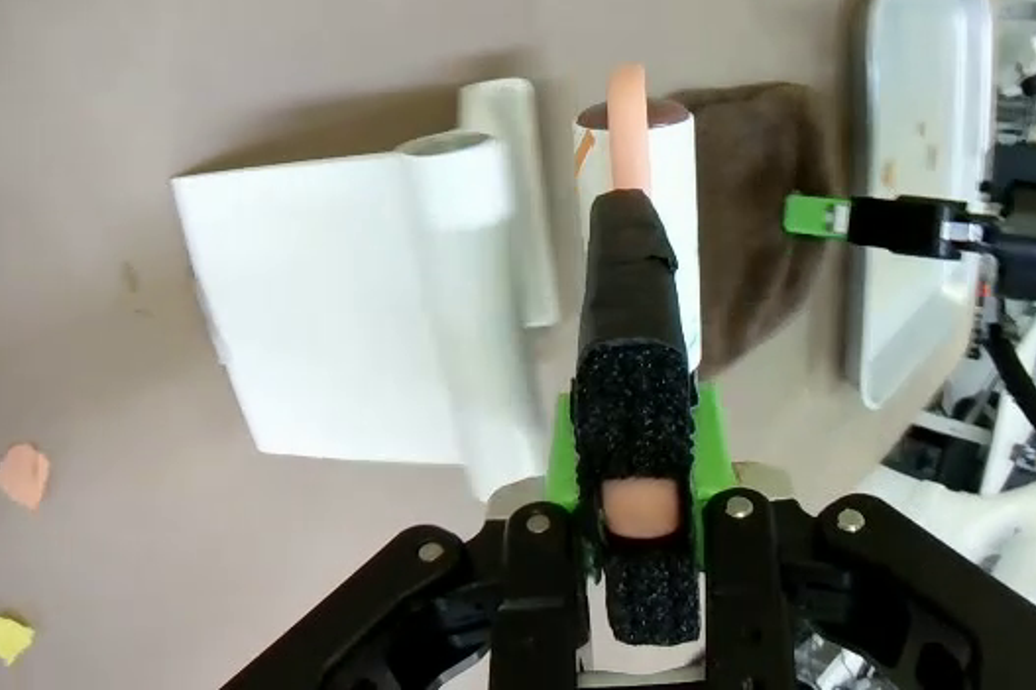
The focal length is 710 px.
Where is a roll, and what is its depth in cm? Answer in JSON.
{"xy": [455, 170], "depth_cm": 16.3}
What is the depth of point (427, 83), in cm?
25.1
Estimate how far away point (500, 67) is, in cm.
27.3
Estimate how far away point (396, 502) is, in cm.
27.8
